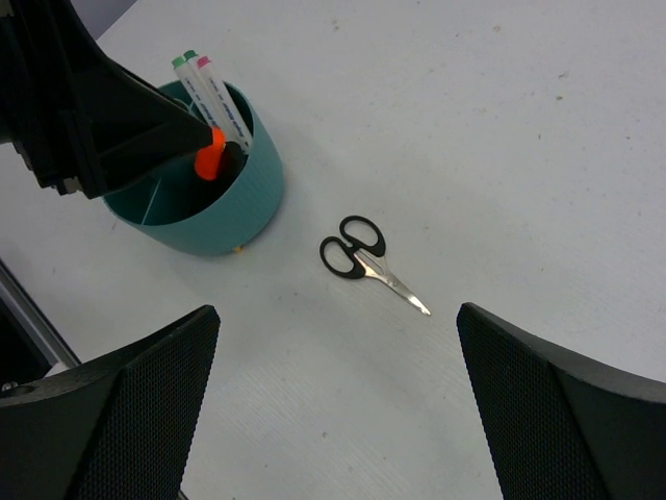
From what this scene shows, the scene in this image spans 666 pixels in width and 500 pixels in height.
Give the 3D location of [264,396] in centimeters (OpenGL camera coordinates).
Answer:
(-6.6, -12.0, -35.2)

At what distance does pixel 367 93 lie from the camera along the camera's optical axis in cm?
43.8

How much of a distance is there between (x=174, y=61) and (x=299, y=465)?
347mm

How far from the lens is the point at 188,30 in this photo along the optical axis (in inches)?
21.04

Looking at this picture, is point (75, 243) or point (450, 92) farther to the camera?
point (75, 243)

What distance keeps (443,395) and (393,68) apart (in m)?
0.337

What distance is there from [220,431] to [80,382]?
0.301 m

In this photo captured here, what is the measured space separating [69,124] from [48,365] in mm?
312

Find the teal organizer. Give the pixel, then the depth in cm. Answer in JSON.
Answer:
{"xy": [219, 208], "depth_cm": 32.1}

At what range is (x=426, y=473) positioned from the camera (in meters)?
0.306

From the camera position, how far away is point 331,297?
369 mm

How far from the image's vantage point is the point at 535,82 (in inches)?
15.73

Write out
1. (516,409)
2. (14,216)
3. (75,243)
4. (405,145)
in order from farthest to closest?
(14,216) > (75,243) > (405,145) > (516,409)

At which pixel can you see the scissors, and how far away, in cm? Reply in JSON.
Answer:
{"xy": [364, 260], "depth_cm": 37.3}

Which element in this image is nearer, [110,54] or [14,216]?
[14,216]

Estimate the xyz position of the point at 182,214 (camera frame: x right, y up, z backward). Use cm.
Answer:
(-13.7, 3.7, -35.4)

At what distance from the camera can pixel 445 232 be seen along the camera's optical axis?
1.206ft

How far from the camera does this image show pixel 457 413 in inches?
12.45

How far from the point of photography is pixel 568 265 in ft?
1.101
